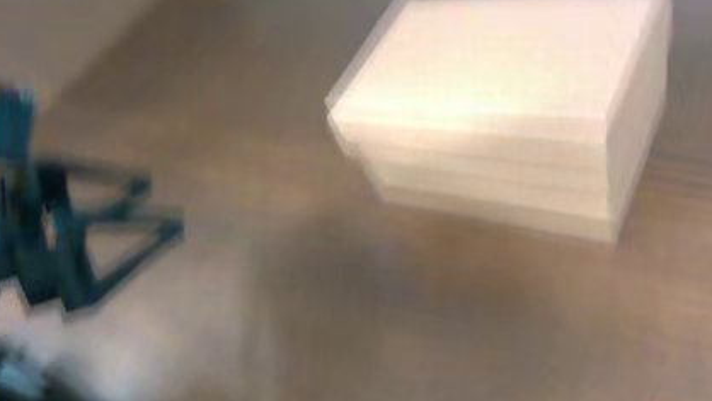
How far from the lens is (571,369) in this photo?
0.317 meters

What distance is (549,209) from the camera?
365 mm

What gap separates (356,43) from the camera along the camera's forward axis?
2.142 feet

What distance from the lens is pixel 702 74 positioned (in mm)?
411

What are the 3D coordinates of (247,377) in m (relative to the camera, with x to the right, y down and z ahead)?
(-0.082, 0.135, 0.417)

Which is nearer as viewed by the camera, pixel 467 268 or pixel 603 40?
pixel 603 40

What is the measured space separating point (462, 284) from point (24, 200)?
29.0cm

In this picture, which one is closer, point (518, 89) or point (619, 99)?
point (619, 99)

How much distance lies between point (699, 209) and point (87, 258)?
1.262 feet

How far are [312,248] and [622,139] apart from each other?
0.259 m

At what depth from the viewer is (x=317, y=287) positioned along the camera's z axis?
0.444 m

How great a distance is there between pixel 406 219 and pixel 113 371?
0.288m

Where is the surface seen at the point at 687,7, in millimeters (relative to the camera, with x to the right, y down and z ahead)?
(282, -164, 462)

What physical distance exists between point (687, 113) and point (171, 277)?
18.13 inches

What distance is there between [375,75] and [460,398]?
0.757 ft

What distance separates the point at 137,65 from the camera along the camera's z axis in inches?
35.05

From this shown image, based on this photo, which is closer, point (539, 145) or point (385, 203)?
point (539, 145)

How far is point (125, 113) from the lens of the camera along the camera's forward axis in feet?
2.639

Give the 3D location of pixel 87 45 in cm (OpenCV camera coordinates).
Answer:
(-45.2, -26.1, 96.9)

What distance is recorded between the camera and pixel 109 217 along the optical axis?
1.116ft

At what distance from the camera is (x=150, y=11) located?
102.9 cm

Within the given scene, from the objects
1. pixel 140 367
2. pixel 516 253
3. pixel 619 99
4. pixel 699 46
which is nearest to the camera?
pixel 619 99

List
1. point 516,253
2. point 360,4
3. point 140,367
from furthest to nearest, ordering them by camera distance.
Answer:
1. point 360,4
2. point 140,367
3. point 516,253
